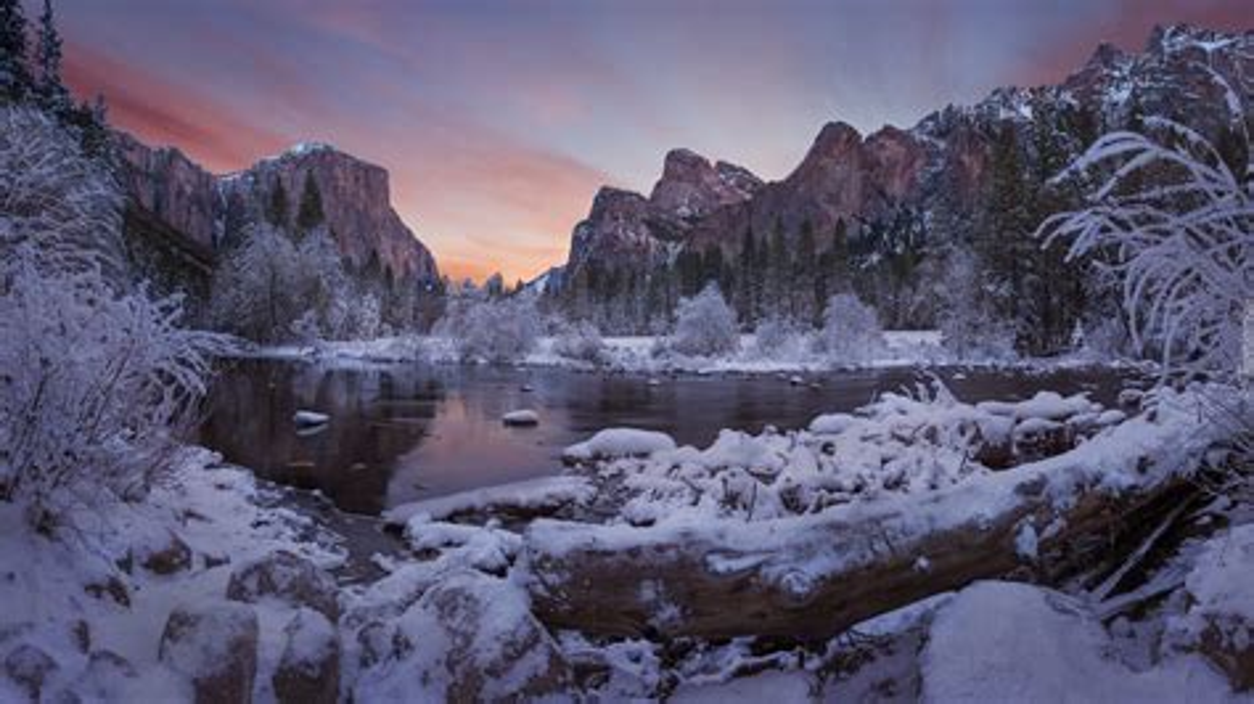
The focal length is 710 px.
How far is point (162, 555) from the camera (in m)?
4.307
